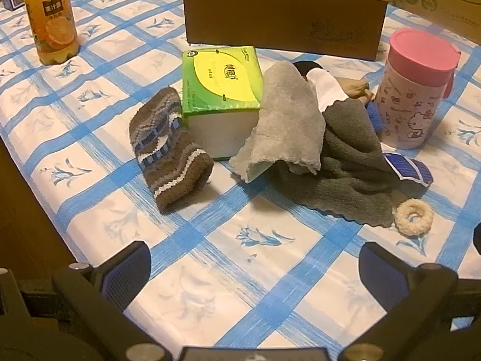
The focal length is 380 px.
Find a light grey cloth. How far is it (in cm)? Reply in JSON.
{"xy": [291, 119], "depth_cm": 37.3}
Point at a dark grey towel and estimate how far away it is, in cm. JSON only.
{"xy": [346, 169], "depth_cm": 42.0}
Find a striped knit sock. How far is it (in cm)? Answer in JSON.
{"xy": [168, 159], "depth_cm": 41.2}
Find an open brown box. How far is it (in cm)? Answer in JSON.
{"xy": [286, 4], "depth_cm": 57.2}
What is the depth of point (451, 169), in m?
0.448
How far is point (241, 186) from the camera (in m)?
0.427
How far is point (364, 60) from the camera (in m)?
0.623
